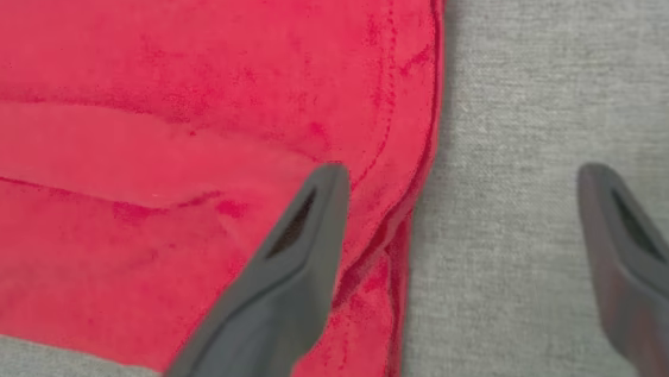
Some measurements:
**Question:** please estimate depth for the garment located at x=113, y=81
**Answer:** About 215 mm.

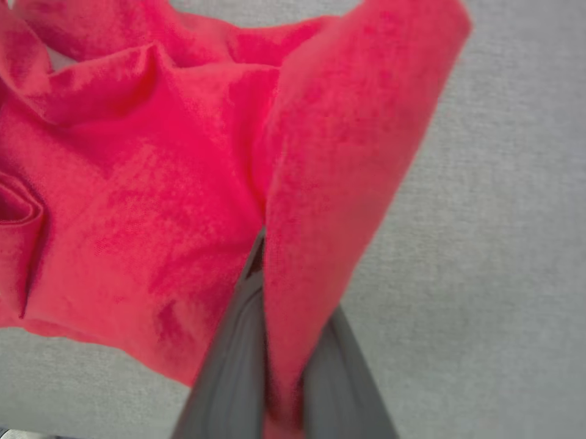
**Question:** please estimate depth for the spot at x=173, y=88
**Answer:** About 121 mm.

